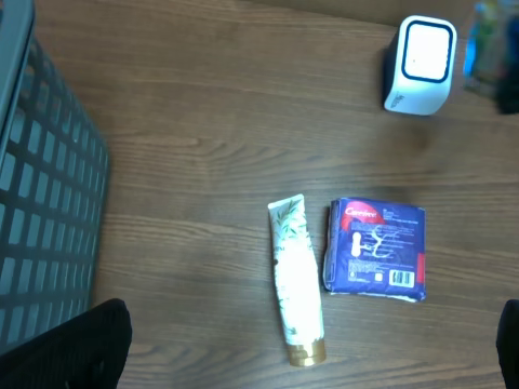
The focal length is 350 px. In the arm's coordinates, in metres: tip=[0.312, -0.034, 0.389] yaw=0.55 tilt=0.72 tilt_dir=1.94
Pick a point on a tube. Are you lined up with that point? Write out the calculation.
Tube: at (296, 276)
Where the gripper would land if lowered straight down: (259, 291)
Error right in the image ≈ 0.043 m
Error up in the image ≈ 0.021 m
Image right, in the arm's axes = (cos(yaw), sin(yaw)) = (cos(0.55), sin(0.55)) = (0.853, 0.523)
Image up, in the arm's axes = (-sin(yaw), cos(yaw)) = (-0.523, 0.853)
Move = error right × image right + error up × image up = 0.043 × (0.853, 0.523) + 0.021 × (-0.523, 0.853) = (0.026, 0.040) m
New position = tip + move = (0.312, -0.034) + (0.026, 0.040) = (0.338, 0.006) m
Distance to move = √(0.026² + 0.040²) = 0.048 m
Lined up (within 0.02 m)? 0.048 ≥ 0.02, so no
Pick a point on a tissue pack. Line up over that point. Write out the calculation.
Tissue pack: at (375, 250)
Where the gripper would land if lowered straight down: (259, 291)
Error right in the image ≈ 0.143 m
Error up in the image ≈ 0.054 m
Image right, in the arm's axes = (cos(yaw), sin(yaw)) = (cos(0.55), sin(0.55)) = (0.853, 0.523)
Image up, in the arm's axes = (-sin(yaw), cos(yaw)) = (-0.523, 0.853)
Move = error right × image right + error up × image up = 0.143 × (0.853, 0.523) + 0.054 × (-0.523, 0.853) = (0.094, 0.121) m
New position = tip + move = (0.312, -0.034) + (0.094, 0.121) = (0.406, 0.087) m
Distance to move = √(0.094² + 0.121²) = 0.153 m
Lined up before the move (within 0.02 m)? 0.153 ≥ 0.02, so no
